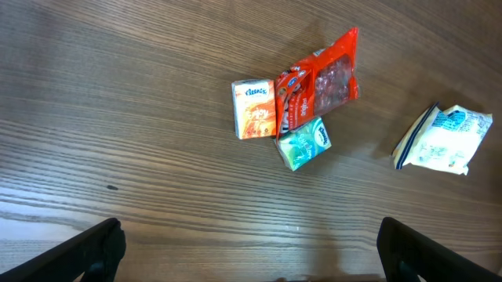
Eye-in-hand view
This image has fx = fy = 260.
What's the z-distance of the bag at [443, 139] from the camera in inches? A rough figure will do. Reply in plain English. Approximately 17 in.
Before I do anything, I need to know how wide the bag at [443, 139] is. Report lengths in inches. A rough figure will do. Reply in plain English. About 5 in across.
